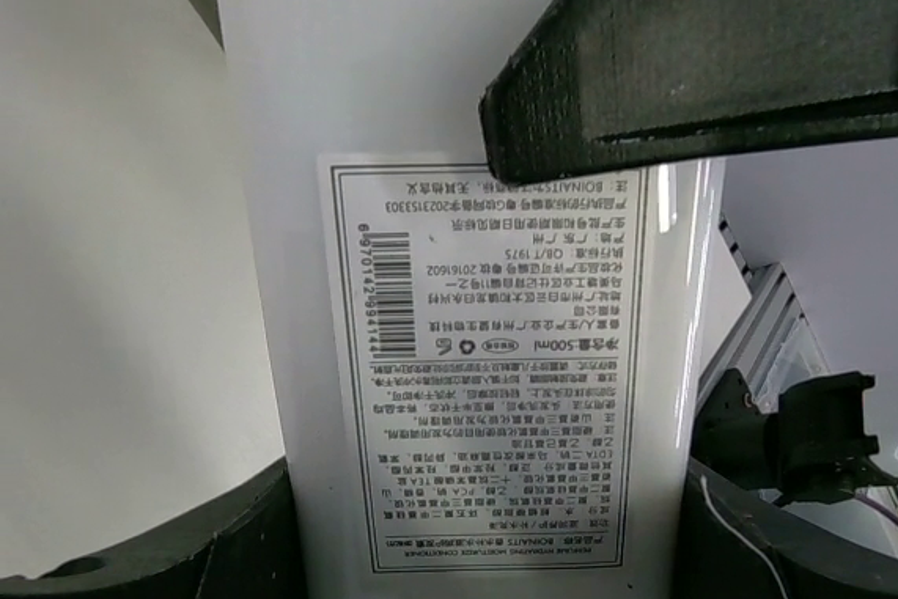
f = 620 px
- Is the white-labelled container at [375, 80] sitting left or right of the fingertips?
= left
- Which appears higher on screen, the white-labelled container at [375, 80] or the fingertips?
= the white-labelled container at [375, 80]
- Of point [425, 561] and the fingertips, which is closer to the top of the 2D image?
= the fingertips
